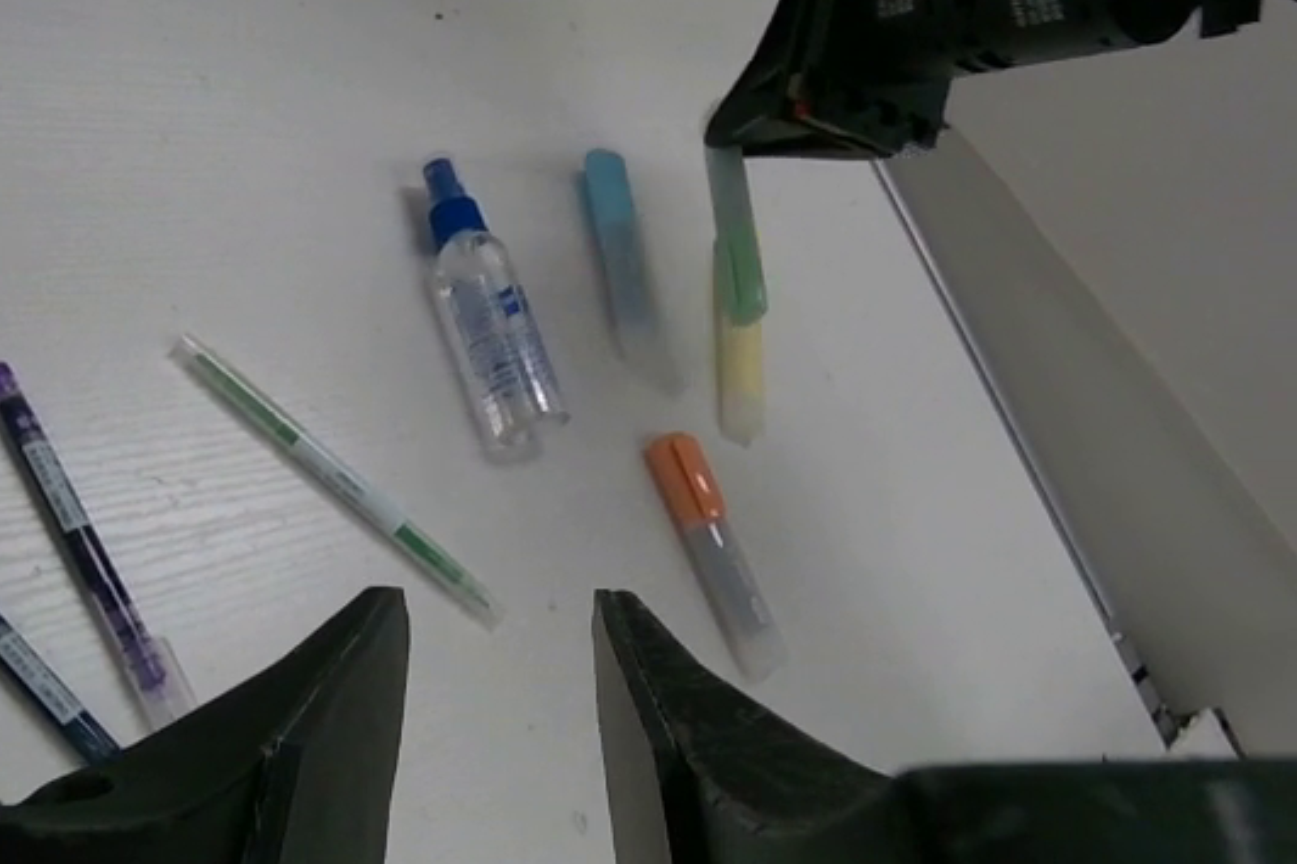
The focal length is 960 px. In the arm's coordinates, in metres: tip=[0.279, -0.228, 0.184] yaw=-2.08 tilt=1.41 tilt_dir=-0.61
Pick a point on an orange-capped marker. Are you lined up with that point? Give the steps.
Orange-capped marker: at (711, 551)
Where the gripper would land, going straight down: (191, 794)
Gap right in the image ≈ 0.211 m
Gap up in the image ≈ 0.128 m
Image right, in the arm's axes = (cos(yaw), sin(yaw)) = (cos(-2.08), sin(-2.08)) = (-0.487, -0.873)
Image up, in the arm's axes = (-sin(yaw), cos(yaw)) = (0.873, -0.487)
Move = gap right × image right + gap up × image up = 0.211 × (-0.487, -0.873) + 0.128 × (0.873, -0.487) = (0.009, -0.247) m
Target = tip + move = (0.279, -0.228) + (0.009, -0.247) = (0.288, -0.475) m
Length of the move = √(0.009² + (-0.247)²) = 0.247 m
Lined up (within 0.02 m)? 0.247 ≥ 0.02, so no
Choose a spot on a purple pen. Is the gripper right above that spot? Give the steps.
Purple pen: at (74, 534)
Where the gripper would land, going straight down: (191, 794)
Gap right in the image ≈ -0.049 m
Gap up in the image ≈ 0.070 m
Image right, in the arm's axes = (cos(yaw), sin(yaw)) = (cos(-2.08), sin(-2.08)) = (-0.487, -0.873)
Image up, in the arm's axes = (-sin(yaw), cos(yaw)) = (0.873, -0.487)
Move = gap right × image right + gap up × image up = -0.049 × (-0.487, -0.873) + 0.070 × (0.873, -0.487) = (0.085, 0.009) m
Target = tip + move = (0.279, -0.228) + (0.085, 0.009) = (0.364, -0.219) m
Length of the move = √(0.085² + 0.009²) = 0.085 m
Lined up (within 0.02 m)? 0.085 ≥ 0.02, so no
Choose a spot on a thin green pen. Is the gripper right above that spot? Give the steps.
Thin green pen: at (334, 478)
Where the gripper would land, going straight down: (191, 794)
Gap right in the image ≈ 0.032 m
Gap up in the image ≈ 0.114 m
Image right, in the arm's axes = (cos(yaw), sin(yaw)) = (cos(-2.08), sin(-2.08)) = (-0.487, -0.873)
Image up, in the arm's axes = (-sin(yaw), cos(yaw)) = (0.873, -0.487)
Move = gap right × image right + gap up × image up = 0.032 × (-0.487, -0.873) + 0.114 × (0.873, -0.487) = (0.084, -0.083) m
Target = tip + move = (0.279, -0.228) + (0.084, -0.083) = (0.363, -0.311) m
Length of the move = √(0.084² + (-0.083)²) = 0.118 m
Lined up (within 0.02 m)? 0.118 ≥ 0.02, so no
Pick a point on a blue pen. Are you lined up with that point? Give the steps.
Blue pen: at (6, 648)
Where the gripper would land, going straight down: (191, 794)
Gap right in the image ≈ -0.058 m
Gap up in the image ≈ 0.033 m
Image right, in the arm's axes = (cos(yaw), sin(yaw)) = (cos(-2.08), sin(-2.08)) = (-0.487, -0.873)
Image up, in the arm's axes = (-sin(yaw), cos(yaw)) = (0.873, -0.487)
Move = gap right × image right + gap up × image up = -0.058 × (-0.487, -0.873) + 0.033 × (0.873, -0.487) = (0.057, 0.035) m
Target = tip + move = (0.279, -0.228) + (0.057, 0.035) = (0.336, -0.193) m
Length of the move = √(0.057² + 0.035²) = 0.067 m
Lined up (within 0.02 m)? 0.067 ≥ 0.02, so no
